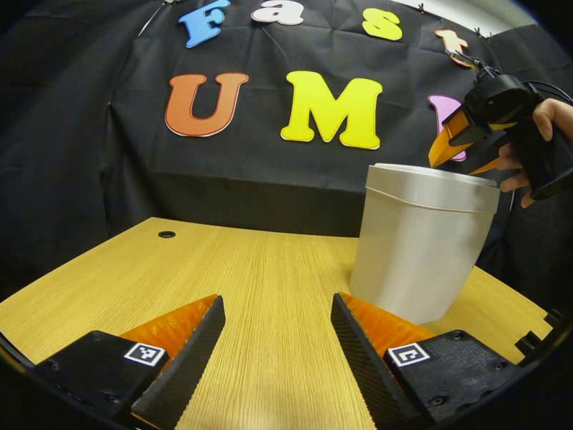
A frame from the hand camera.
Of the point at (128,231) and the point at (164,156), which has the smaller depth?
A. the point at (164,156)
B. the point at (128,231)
B
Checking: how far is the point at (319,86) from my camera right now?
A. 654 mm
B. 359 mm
A
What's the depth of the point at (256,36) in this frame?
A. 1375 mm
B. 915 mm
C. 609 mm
C
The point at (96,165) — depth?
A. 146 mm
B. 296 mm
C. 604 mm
C
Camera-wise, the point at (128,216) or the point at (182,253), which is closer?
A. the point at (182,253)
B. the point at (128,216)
A
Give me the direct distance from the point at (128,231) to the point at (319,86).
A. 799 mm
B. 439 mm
A
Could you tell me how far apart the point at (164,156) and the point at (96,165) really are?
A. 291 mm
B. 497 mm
A
